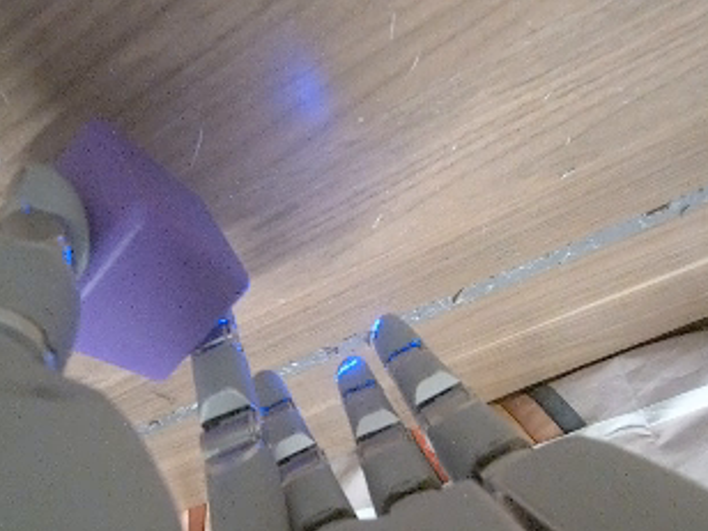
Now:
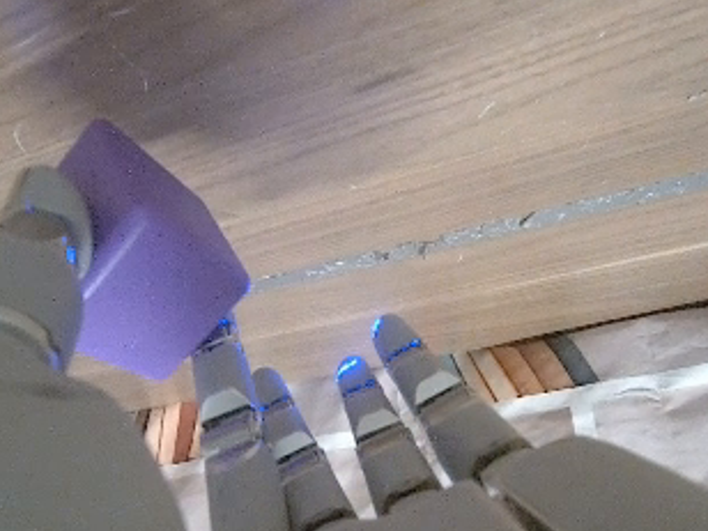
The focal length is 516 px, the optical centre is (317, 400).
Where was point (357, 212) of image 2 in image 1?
[294, 320]
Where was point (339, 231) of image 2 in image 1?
[283, 337]
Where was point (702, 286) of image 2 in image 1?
[663, 318]
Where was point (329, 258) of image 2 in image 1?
[283, 361]
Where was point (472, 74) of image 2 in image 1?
[351, 198]
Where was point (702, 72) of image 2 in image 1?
[562, 155]
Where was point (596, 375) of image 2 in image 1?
[583, 420]
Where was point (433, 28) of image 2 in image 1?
[301, 173]
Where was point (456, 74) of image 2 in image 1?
[337, 200]
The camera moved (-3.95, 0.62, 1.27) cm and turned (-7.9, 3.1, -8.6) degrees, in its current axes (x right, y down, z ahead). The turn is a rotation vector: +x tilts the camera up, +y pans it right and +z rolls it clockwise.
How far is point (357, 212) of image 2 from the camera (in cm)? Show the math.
Match in image 1: (294, 320)
Lens distortion: small, but non-square pixels can throw off triangulation
Estimated depth ≈ 26.6 cm
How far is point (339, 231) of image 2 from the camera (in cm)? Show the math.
Match in image 1: (283, 337)
Lens distortion: small, but non-square pixels can throw off triangulation
Estimated depth ≈ 28.2 cm
